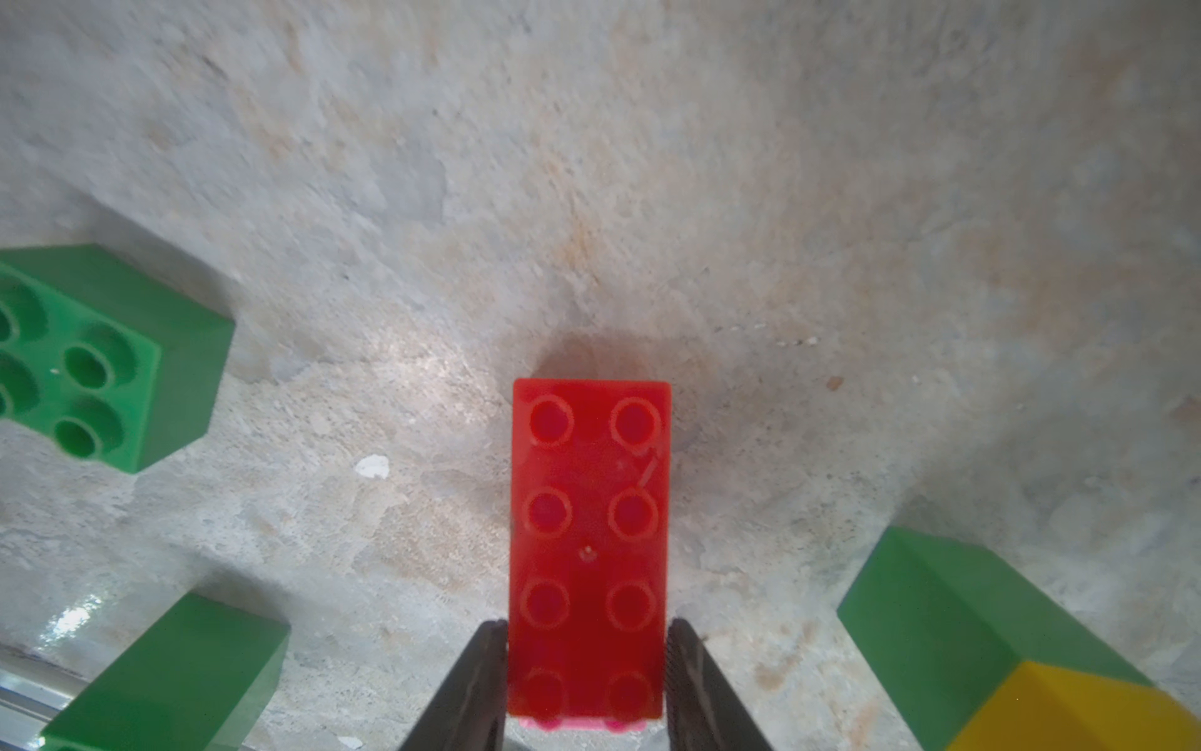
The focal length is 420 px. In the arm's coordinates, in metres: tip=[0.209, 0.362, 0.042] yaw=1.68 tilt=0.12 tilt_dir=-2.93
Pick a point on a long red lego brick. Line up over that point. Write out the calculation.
Long red lego brick: pixel (588, 520)
Going straight down, the gripper lands at: (586, 637)
Offset right in the image: about 0.000 m
Offset up in the image: about 0.029 m
Image right, in the arm's axes = (cos(yaw), sin(yaw)) = (cos(1.68), sin(1.68)) = (-0.109, 0.994)
Image up, in the arm's axes = (-sin(yaw), cos(yaw)) = (-0.994, -0.109)
Move = offset right * image right + offset up * image up = 0.000 * (-0.109, 0.994) + 0.029 * (-0.994, -0.109) = (-0.029, -0.003) m
Goal = tip + move = (0.209, 0.362) + (-0.029, -0.003) = (0.180, 0.359) m
Length of the move = sqrt((-0.029)^2 + (-0.003)^2) = 0.029 m
Lined up before the move (within 0.02 m)? 0.029 >= 0.02, so no
